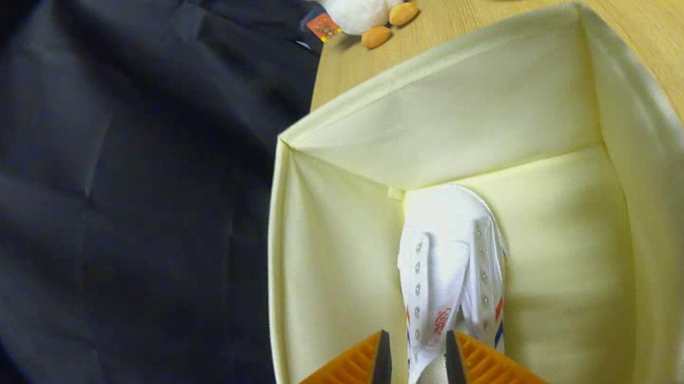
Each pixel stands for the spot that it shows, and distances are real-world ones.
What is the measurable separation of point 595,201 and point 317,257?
211 mm

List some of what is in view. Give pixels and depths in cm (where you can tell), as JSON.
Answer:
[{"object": "open cream fabric storage box", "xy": [459, 113], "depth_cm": 16.2}, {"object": "booth wall", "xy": [107, 216]}, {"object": "white canvas shoe", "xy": [449, 265]}]

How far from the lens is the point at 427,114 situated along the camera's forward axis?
6.52 inches

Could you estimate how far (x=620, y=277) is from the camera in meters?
0.154

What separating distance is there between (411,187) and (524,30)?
201 millimetres

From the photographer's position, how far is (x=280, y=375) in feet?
0.468

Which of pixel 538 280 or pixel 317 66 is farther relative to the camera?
pixel 317 66

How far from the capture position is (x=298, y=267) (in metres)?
0.184

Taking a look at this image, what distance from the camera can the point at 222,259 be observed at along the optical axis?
719mm

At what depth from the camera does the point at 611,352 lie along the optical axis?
0.142 meters

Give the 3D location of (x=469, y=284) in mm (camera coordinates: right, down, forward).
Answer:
(74, 63, 166)

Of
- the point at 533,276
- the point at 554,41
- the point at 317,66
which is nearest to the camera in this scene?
the point at 554,41

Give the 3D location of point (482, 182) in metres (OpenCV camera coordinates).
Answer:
(0.121, -0.011, 0.251)

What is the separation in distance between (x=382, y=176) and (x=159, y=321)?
2.136 ft

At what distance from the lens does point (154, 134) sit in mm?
661

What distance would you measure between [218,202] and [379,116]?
0.685 m

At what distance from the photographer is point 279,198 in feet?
0.621

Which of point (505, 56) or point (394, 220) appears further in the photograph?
point (394, 220)
